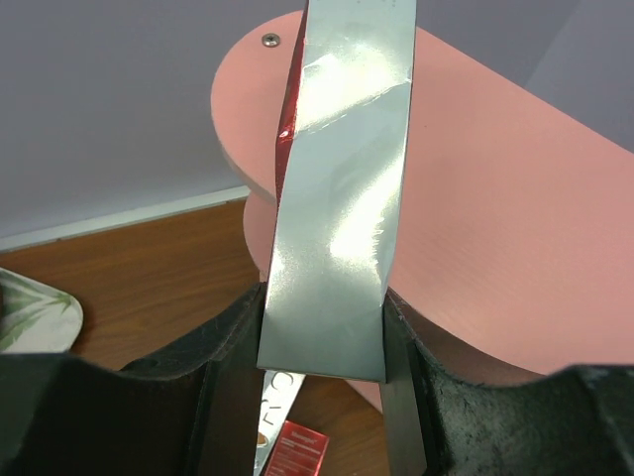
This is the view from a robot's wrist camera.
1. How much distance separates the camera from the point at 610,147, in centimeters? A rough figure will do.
25 cm
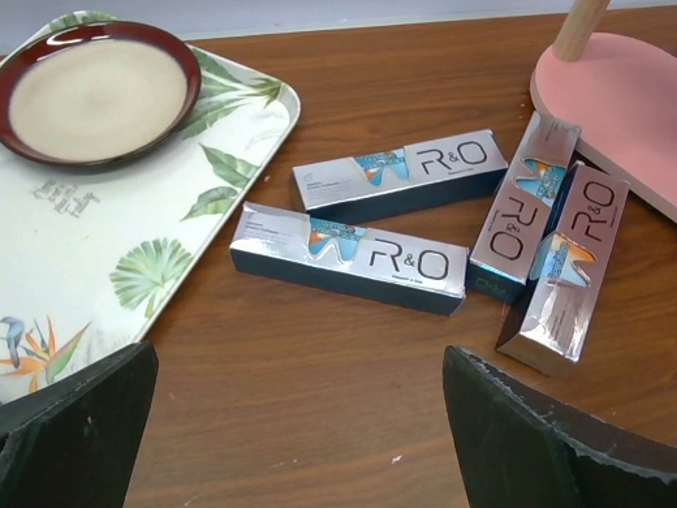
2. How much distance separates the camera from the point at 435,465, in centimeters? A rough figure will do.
36 cm
